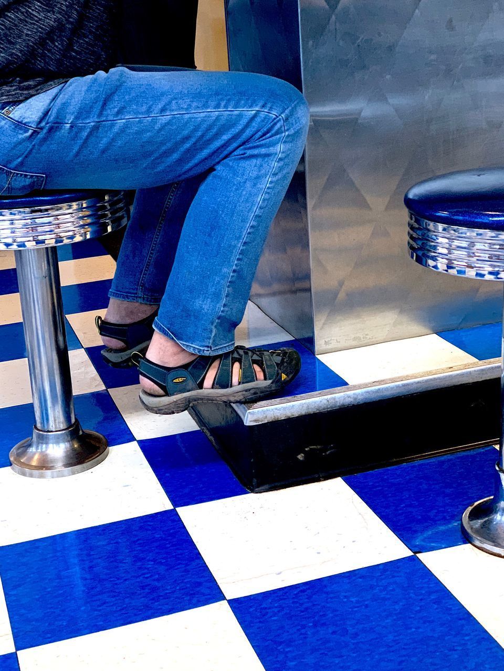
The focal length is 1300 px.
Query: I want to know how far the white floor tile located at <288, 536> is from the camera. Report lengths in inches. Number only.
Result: 79.6
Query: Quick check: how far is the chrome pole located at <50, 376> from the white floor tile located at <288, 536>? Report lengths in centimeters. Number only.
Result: 50.3
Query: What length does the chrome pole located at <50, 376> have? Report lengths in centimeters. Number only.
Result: 38.9
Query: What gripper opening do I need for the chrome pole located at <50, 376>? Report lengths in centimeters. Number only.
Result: 6.6
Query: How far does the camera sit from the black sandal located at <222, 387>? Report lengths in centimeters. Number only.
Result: 217.1
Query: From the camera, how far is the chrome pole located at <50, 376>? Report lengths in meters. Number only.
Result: 2.205
